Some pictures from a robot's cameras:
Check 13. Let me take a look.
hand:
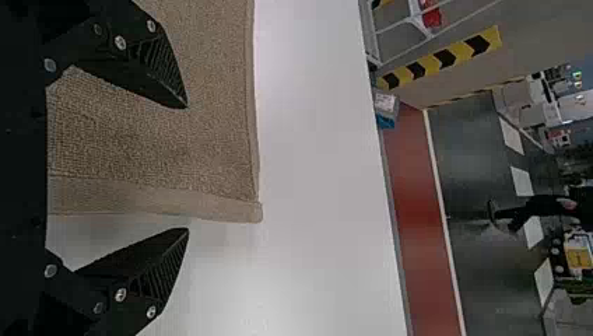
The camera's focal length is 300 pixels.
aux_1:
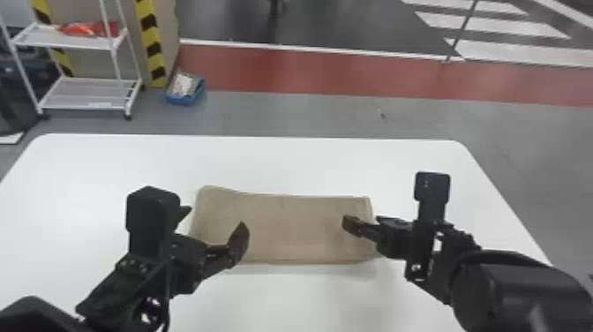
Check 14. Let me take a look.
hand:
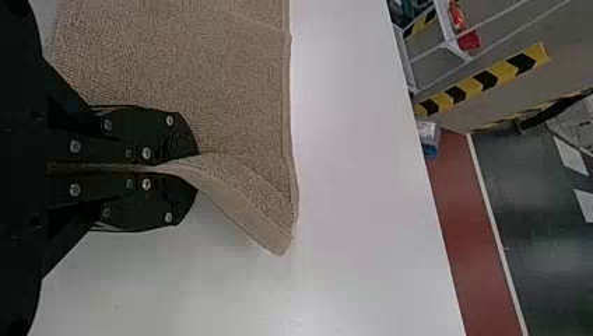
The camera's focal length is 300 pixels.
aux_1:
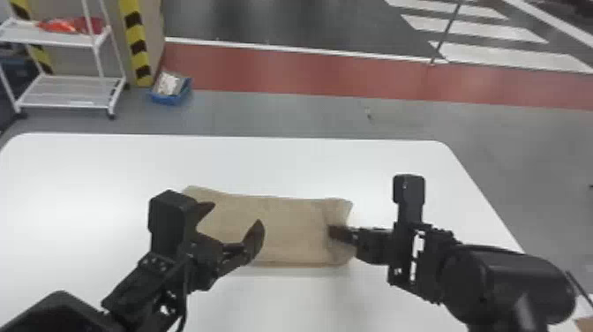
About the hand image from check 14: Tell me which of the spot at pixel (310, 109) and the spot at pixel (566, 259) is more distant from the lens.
the spot at pixel (566, 259)
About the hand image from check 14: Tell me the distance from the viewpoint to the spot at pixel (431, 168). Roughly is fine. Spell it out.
two hundred sixteen centimetres
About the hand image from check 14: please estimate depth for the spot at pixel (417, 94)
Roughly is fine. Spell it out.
two hundred eighteen centimetres
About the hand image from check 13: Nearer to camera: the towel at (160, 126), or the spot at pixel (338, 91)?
the towel at (160, 126)
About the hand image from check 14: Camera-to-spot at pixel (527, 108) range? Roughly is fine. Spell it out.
two hundred twenty-three centimetres
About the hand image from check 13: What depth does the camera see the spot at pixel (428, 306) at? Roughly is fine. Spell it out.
two hundred twenty-one centimetres
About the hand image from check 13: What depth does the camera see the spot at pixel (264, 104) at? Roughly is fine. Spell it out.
thirty centimetres
